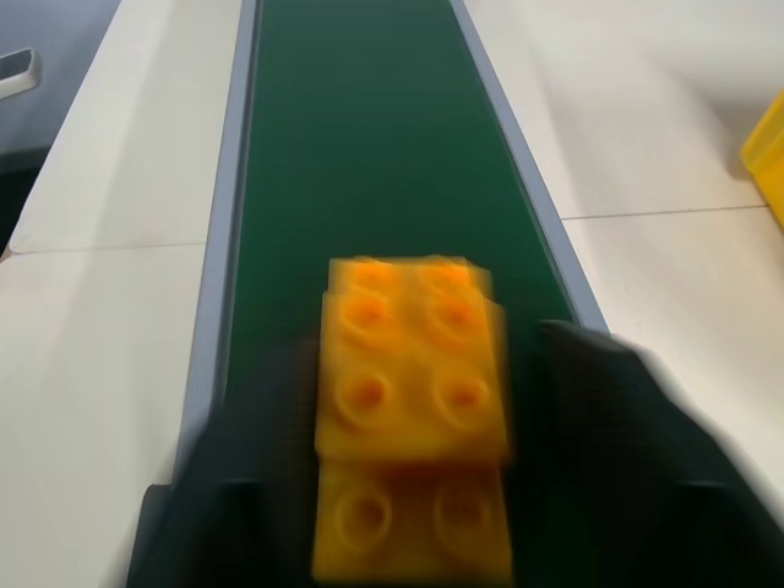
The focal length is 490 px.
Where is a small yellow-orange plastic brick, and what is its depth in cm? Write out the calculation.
Pixel: (412, 404)
Edges: (321, 359), (499, 361)
Size in pixels = √((499 − 321)² + (361 − 359)²) = 178 px
True size ≈ 3.3 cm
Depth = focal length × true size ÷ size in pixels = 490 × 3.3 ÷ 178 = 9.1 cm
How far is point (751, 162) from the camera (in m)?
0.239
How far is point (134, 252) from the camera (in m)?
0.216
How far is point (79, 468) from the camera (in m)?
0.163
